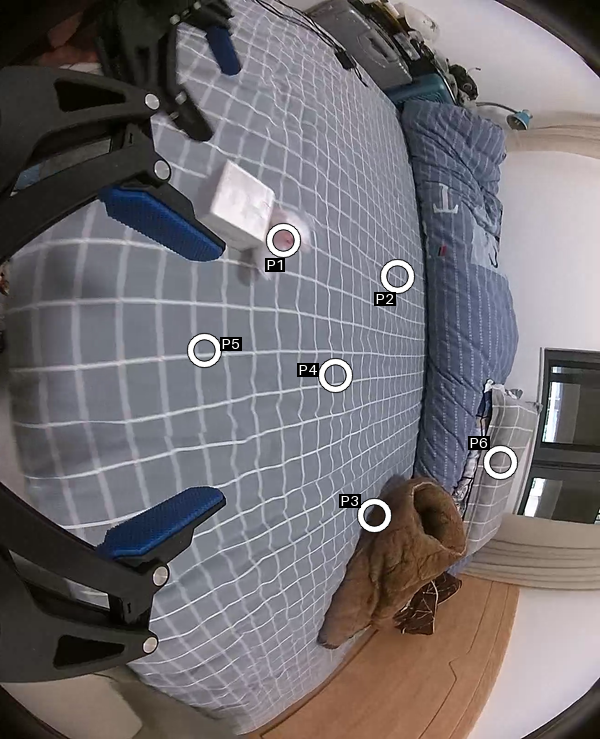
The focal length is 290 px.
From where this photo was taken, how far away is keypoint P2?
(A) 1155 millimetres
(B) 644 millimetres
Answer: B
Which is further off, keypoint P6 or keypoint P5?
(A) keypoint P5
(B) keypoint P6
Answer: B
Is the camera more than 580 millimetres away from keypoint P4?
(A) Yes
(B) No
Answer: B
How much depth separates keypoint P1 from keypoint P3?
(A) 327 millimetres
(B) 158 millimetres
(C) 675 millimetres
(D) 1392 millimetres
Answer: A
